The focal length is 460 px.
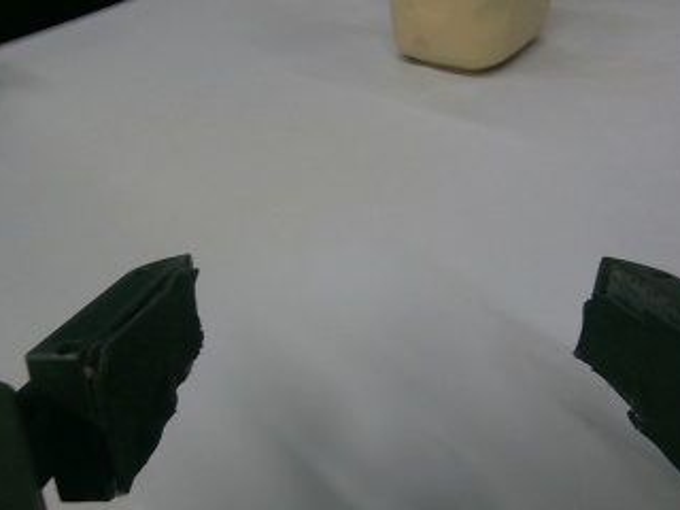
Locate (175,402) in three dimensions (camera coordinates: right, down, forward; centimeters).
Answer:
(-2.9, 2.6, 8.2)

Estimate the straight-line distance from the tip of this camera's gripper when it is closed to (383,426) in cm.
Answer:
5.3

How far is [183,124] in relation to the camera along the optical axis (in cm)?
30.0

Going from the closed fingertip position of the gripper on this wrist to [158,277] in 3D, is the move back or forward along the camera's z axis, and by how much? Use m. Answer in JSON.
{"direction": "back", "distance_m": 0.031}

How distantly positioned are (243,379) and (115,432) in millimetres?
95

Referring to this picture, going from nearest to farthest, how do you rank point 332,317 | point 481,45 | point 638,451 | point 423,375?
point 638,451 → point 423,375 → point 332,317 → point 481,45

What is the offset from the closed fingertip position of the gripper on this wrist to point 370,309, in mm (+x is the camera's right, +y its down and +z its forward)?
(2, 14, 59)

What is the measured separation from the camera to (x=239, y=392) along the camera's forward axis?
155 millimetres

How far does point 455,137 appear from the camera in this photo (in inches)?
9.56

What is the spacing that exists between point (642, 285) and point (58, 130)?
361 mm

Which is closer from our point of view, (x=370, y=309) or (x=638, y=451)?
(x=638, y=451)

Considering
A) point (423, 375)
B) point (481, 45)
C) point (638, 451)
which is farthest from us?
point (481, 45)

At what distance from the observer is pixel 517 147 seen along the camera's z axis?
0.228 m

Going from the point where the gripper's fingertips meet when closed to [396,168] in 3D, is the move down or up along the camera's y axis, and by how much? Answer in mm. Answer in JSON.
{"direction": "up", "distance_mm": 49}

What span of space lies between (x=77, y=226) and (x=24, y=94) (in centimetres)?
22.4

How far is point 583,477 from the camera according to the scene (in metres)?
0.121

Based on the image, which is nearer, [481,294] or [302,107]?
[481,294]

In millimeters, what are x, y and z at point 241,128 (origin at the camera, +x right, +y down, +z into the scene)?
(-61, -78, 284)

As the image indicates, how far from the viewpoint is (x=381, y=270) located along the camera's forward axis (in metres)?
0.184

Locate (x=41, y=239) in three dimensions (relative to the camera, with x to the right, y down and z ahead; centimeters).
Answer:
(-15.1, -0.8, 23.3)

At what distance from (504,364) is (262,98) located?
23.9 cm

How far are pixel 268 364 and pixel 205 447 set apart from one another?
33 millimetres

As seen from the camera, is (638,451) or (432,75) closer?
(638,451)

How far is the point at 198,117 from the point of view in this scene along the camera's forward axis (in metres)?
0.303

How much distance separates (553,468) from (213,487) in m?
0.095

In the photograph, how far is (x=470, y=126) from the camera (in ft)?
0.815

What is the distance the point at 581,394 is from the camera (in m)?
0.136
